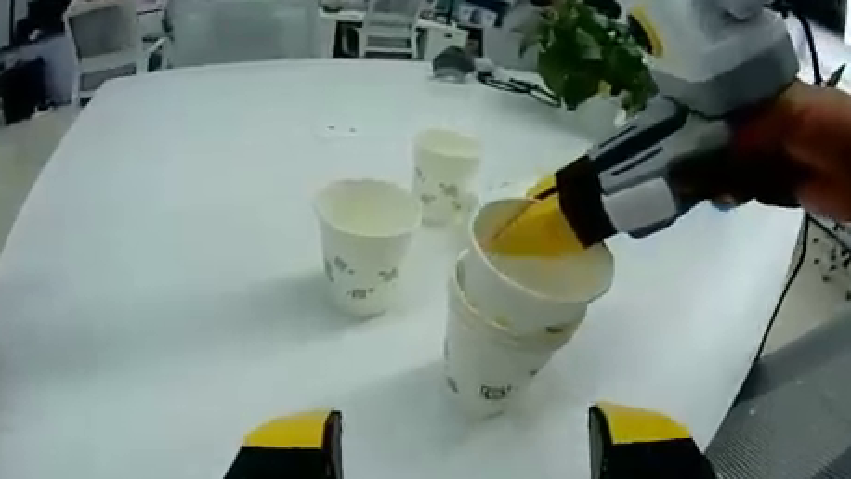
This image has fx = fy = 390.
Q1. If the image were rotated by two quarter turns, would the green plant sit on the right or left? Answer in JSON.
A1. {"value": "left"}

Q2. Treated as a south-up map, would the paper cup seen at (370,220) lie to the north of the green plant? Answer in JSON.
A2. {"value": "yes"}

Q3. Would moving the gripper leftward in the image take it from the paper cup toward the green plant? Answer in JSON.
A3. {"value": "no"}

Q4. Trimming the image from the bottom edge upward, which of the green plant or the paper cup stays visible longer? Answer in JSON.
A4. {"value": "the green plant"}

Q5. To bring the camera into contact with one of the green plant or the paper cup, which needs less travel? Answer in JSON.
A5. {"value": "the paper cup"}

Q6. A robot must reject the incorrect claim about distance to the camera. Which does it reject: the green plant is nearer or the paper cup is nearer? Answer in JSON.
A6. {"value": "the green plant is nearer"}

